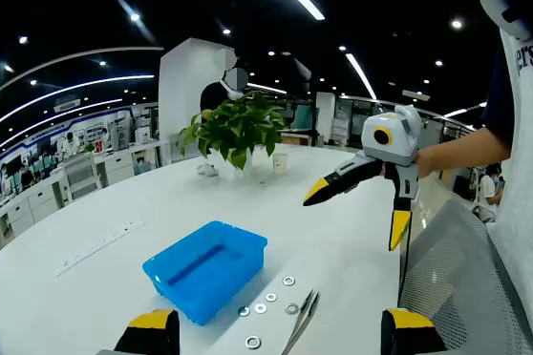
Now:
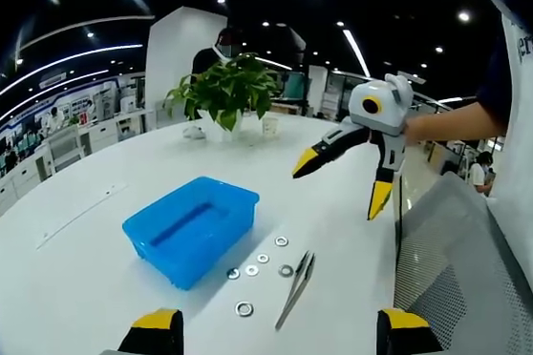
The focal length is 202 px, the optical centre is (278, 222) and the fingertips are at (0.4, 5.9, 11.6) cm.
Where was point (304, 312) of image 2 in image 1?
[310, 344]
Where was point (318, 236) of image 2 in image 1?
[323, 274]
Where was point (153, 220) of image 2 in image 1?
[170, 262]
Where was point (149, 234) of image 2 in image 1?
[167, 273]
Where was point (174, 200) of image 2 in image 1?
[189, 244]
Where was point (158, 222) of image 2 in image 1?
[175, 263]
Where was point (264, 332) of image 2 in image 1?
out of view
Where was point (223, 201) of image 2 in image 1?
[235, 245]
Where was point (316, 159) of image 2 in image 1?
[326, 189]
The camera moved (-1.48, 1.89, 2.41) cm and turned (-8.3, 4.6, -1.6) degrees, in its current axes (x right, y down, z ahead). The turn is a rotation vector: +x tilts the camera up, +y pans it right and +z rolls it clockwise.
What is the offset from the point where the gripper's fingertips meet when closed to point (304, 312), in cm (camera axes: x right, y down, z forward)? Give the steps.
In image 1: (310, 344)
Lens distortion: too large to triangulate
Depth by eye ≈ 20.4 cm
Right of the camera ≈ 2.9 cm
Down from the camera ≈ 9.8 cm
From the fingertips = (right, down, depth) − fingertips = (2.9, 9.8, 20.4) − (0.4, 5.9, 11.6) = (2.5, 3.9, 8.8) cm
Would closing now pinch that exact spot? no
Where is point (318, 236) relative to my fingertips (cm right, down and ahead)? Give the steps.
In image 1: (323, 274)
Lens distortion: too large to triangulate
Depth by eye ≈ 31.2 cm
Right of the camera ≈ 6.4 cm
Down from the camera ≈ 2.2 cm
From the fingertips = (right, down, depth) − fingertips = (6.4, 2.2, 31.2) − (0.4, 5.9, 11.6) = (6.0, -3.7, 19.6) cm
Would closing now pinch that exact spot? no
